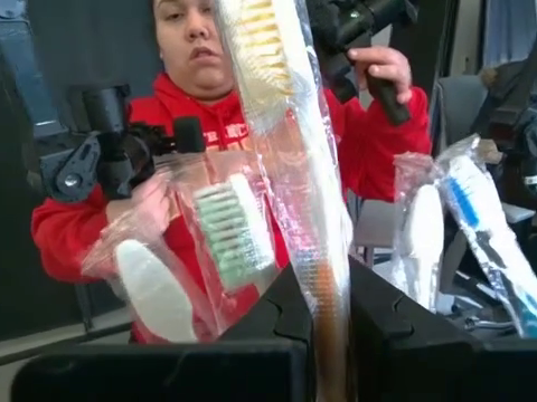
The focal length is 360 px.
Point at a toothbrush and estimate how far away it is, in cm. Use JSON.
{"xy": [471, 194], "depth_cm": 14.9}
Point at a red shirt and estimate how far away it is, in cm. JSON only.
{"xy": [66, 223], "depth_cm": 48.0}
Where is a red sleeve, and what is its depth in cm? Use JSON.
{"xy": [371, 141], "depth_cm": 56.8}
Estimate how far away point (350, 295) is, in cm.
7.7
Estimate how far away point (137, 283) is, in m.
0.100
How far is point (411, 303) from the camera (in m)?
0.071
